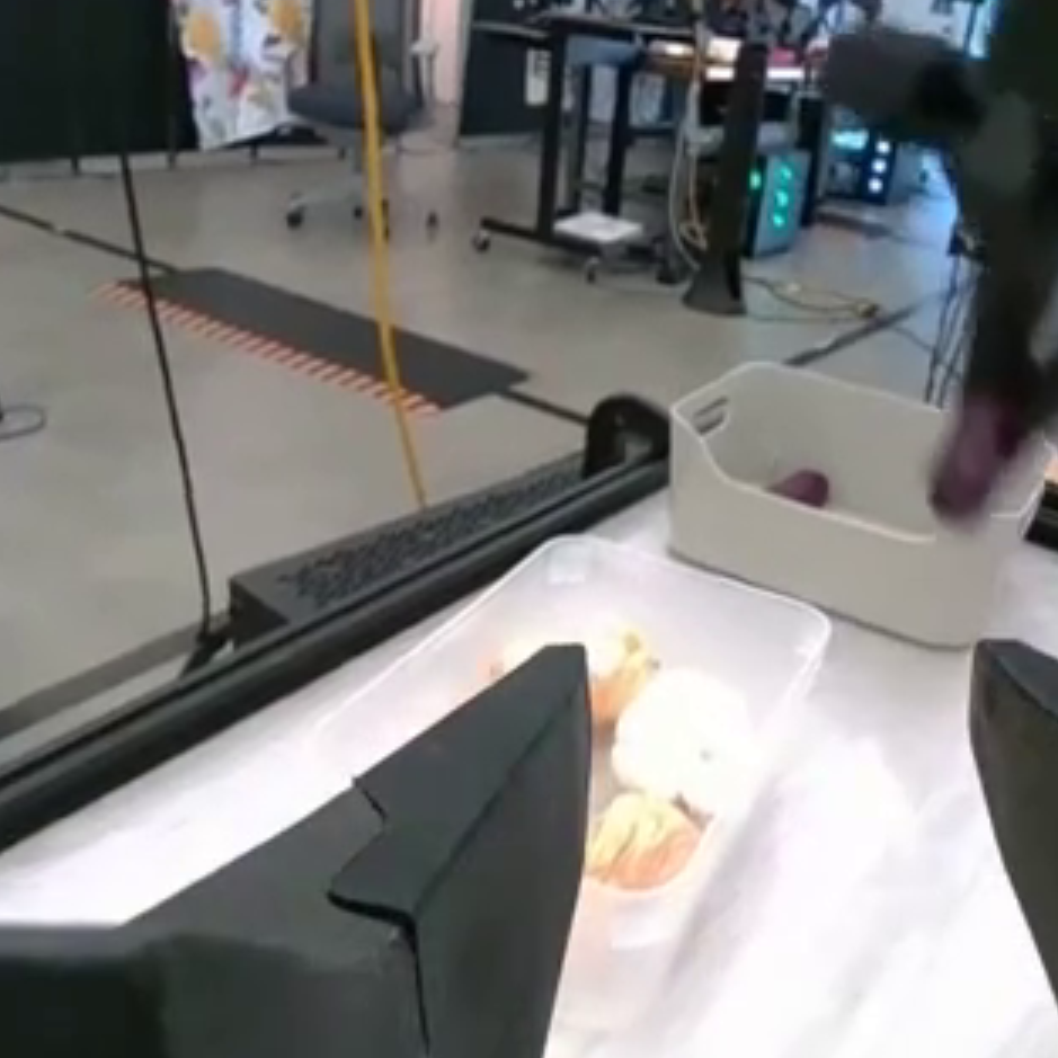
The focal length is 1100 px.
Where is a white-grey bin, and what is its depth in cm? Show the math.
Position in the image: (873, 559)
Edges: (672, 446), (1011, 551)
Size in pixels = √((1011 − 672)² + (551 − 446)²) = 355 px
Real size ≈ 18.2 cm
Distance = focal length × real size ÷ size in pixels = 1100 × 18.2 ÷ 355 = 56.4 cm
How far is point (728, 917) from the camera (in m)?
0.380
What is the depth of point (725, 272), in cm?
399.9
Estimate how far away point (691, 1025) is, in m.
0.337
